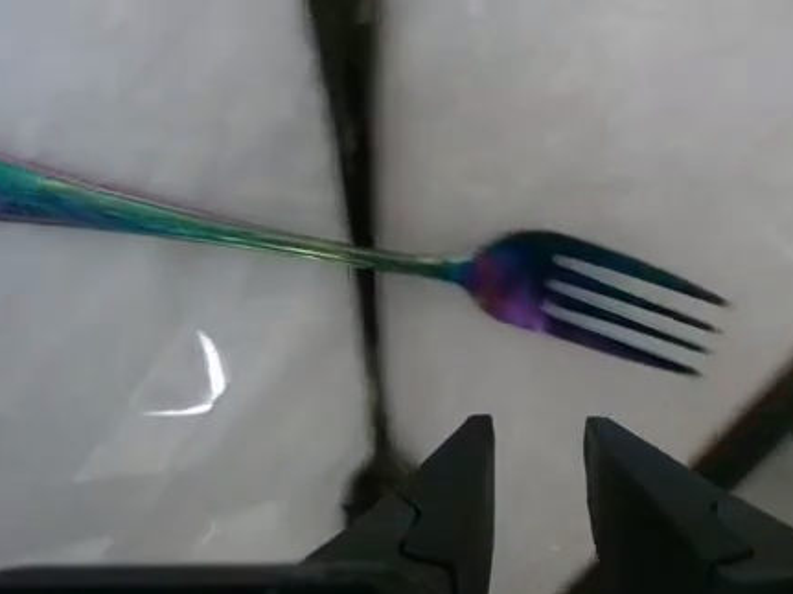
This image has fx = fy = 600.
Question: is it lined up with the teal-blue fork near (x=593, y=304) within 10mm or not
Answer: No.

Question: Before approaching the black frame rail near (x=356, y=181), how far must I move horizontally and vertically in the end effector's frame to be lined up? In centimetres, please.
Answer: 3.8cm to the left / 4.3cm up.

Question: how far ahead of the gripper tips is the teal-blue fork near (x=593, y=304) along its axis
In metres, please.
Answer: Approximately 0.043m.

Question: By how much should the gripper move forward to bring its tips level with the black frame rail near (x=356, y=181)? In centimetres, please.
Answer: Approximately 3.2cm.

